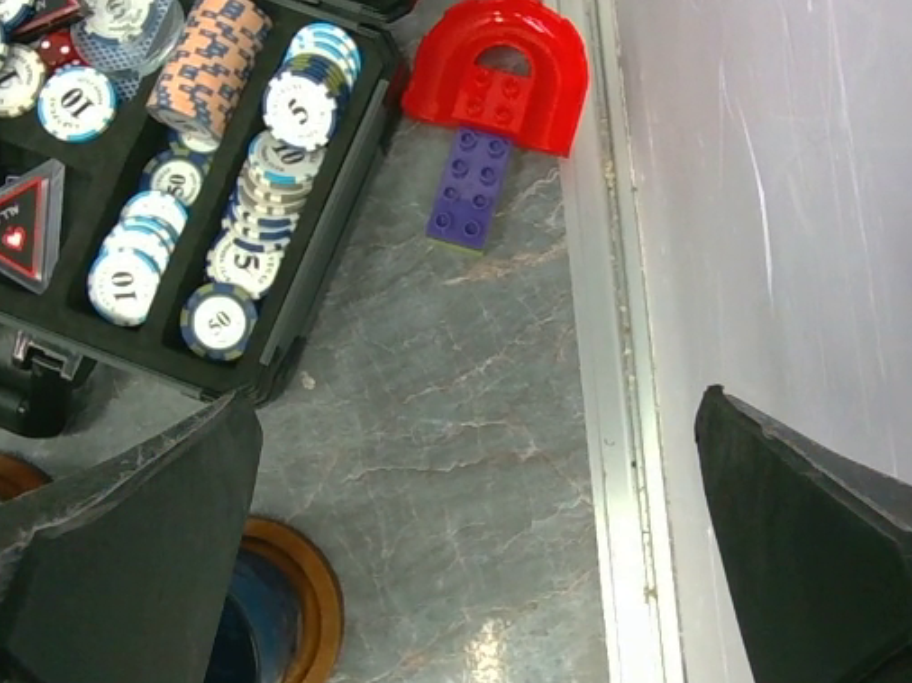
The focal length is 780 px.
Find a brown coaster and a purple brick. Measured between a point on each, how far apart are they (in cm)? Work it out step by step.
Brown coaster: at (273, 541), depth ~ 40.4 cm
Purple brick: at (480, 150), depth ~ 42.6 cm
Gap across the image ~ 23.4 cm
Depth gap = 42.6 - 40.4 = 2.2 cm
Distance = sqrt(gap across the image**2 + depth gap**2) = sqrt(23.4**2 + 2.2**2) = 23.5 cm
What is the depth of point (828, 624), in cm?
9.4
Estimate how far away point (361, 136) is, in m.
0.396
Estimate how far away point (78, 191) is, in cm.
39.7
